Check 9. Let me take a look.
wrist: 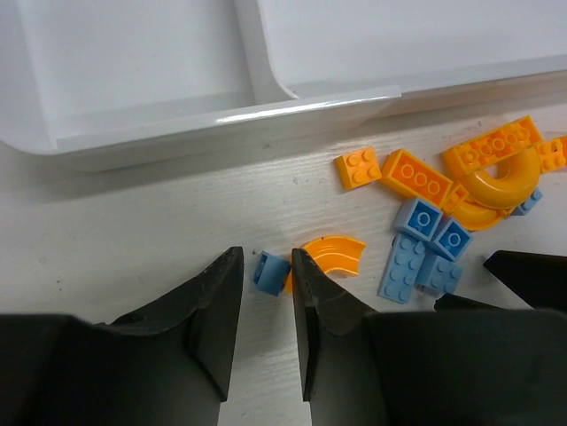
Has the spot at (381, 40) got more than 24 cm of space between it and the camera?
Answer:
no
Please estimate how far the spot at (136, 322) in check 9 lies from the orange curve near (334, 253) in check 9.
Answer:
The straight-line distance between the spot at (136, 322) in check 9 and the orange curve near (334, 253) in check 9 is 10.3 cm.
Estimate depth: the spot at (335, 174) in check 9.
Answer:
In camera coordinates, the spot at (335, 174) in check 9 has a depth of 16.6 cm.
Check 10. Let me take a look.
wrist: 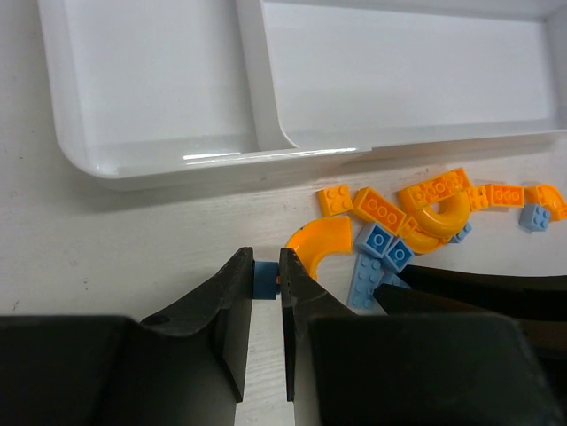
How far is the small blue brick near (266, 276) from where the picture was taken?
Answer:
From where the picture was taken, the small blue brick near (266, 276) is about 14.2 cm away.
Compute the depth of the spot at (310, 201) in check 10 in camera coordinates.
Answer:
Measured from the camera, the spot at (310, 201) in check 10 is 20.6 cm away.
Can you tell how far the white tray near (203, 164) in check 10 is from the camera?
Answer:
The camera depth at the white tray near (203, 164) in check 10 is 14.3 cm.
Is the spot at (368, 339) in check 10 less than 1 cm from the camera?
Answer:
no
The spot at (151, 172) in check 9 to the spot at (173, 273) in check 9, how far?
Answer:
In the real scene, the spot at (151, 172) in check 9 and the spot at (173, 273) in check 9 are separated by 4.5 cm, point to point.
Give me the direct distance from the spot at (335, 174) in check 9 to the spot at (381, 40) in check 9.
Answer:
The Euclidean distance from the spot at (335, 174) in check 9 to the spot at (381, 40) in check 9 measures 6.9 cm.
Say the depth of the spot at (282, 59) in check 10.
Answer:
Relative to the camera, the spot at (282, 59) in check 10 sits at a depth of 20.2 cm.
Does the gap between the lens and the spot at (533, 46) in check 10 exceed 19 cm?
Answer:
yes
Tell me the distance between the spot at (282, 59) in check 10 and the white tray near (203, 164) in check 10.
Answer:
distance from the spot at (282, 59) in check 10 to the white tray near (203, 164) in check 10 is roughly 9.7 cm
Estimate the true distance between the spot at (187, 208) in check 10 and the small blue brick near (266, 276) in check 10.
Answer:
A string stretched from the spot at (187, 208) in check 10 to the small blue brick near (266, 276) in check 10 would measure 6.7 cm.
